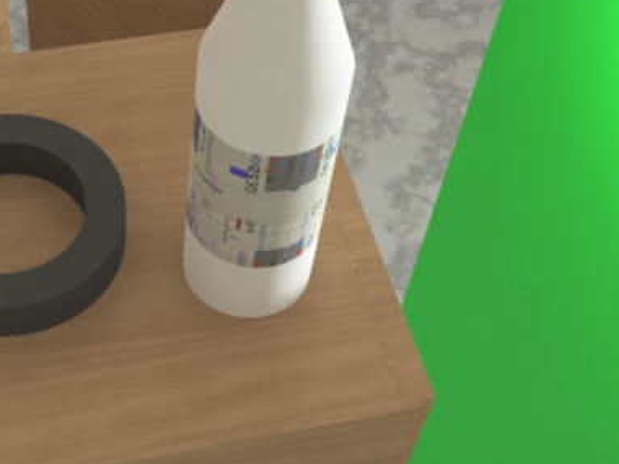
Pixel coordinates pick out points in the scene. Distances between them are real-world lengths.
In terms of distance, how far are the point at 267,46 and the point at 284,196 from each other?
7.6 cm

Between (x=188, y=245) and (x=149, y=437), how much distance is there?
0.09 meters

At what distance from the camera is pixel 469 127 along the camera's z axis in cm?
144.6

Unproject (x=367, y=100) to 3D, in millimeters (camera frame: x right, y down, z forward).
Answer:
(105, -241, 2368)

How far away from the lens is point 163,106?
0.66 metres

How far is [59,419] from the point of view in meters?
0.54

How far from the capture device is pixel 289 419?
55.6 cm

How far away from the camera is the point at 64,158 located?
59.6cm

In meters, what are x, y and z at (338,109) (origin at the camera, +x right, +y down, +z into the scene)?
(0.011, -0.047, 0.491)

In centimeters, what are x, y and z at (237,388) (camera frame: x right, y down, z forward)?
(-3.2, 6.9, 56.2)

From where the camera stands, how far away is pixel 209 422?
550 millimetres

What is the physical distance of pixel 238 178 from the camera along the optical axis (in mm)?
506

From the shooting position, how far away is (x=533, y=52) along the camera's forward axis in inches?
50.69

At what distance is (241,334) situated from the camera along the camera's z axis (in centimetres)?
57.9
